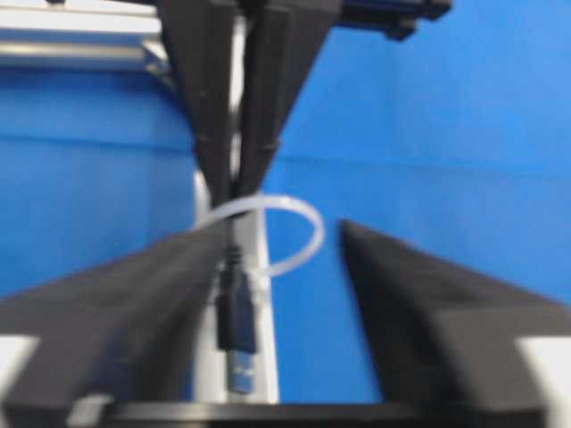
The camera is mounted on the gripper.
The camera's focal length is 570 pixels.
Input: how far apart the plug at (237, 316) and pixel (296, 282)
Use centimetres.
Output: I get 8.8 cm.
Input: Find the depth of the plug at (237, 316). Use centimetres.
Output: 17.6 cm, roughly.
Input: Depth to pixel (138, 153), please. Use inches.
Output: The depth is 11.6 in.
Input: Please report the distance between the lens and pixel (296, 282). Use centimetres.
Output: Estimated at 26.1 cm.
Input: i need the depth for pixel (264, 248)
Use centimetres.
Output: Looks like 24.7 cm.
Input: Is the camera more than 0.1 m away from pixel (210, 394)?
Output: yes
